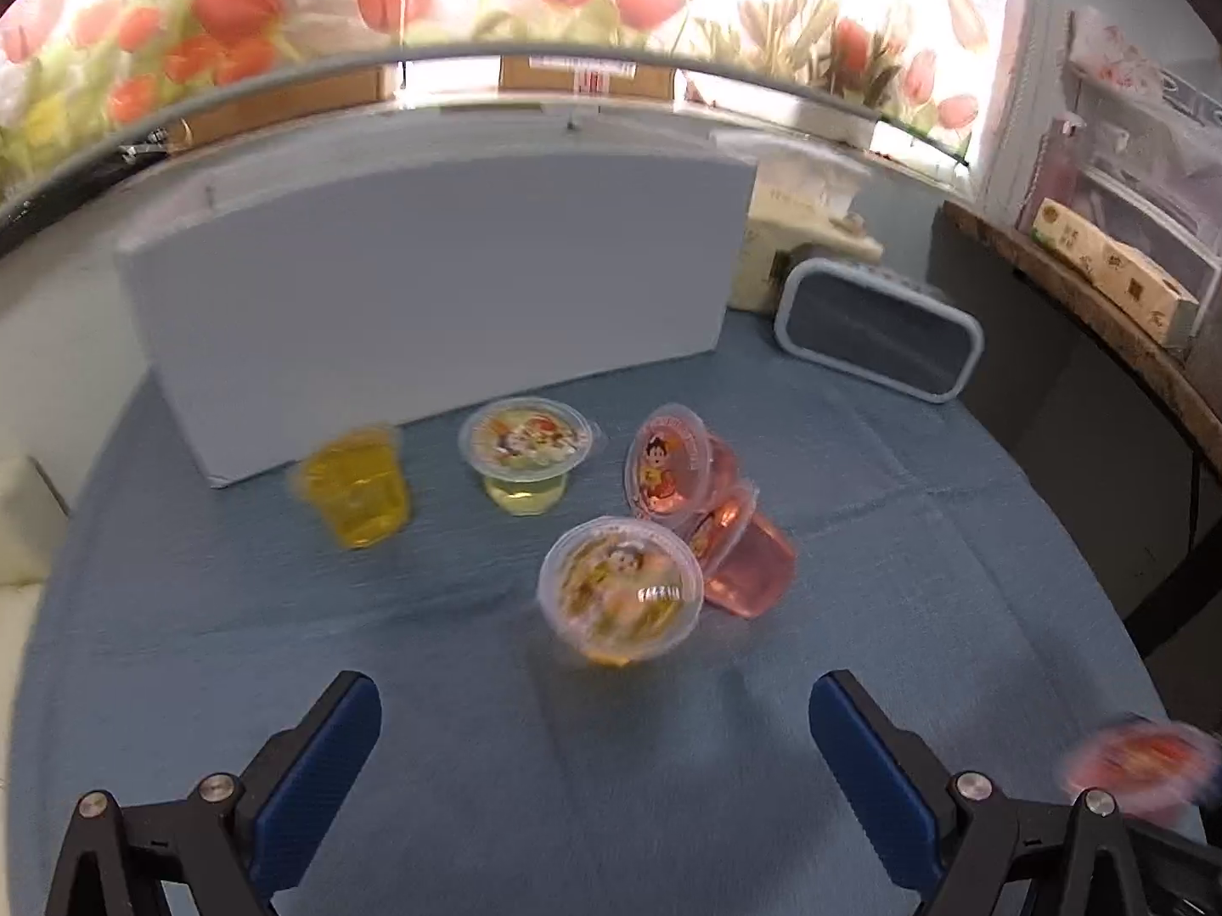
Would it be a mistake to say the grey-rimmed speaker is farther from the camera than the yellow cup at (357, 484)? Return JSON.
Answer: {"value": "no"}
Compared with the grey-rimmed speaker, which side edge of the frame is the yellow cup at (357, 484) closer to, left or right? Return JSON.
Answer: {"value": "left"}
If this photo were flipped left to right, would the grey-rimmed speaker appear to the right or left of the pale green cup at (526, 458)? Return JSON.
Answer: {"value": "left"}
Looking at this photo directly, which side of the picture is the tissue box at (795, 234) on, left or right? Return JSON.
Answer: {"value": "right"}
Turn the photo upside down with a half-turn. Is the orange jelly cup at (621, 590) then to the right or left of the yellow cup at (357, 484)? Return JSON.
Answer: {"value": "left"}
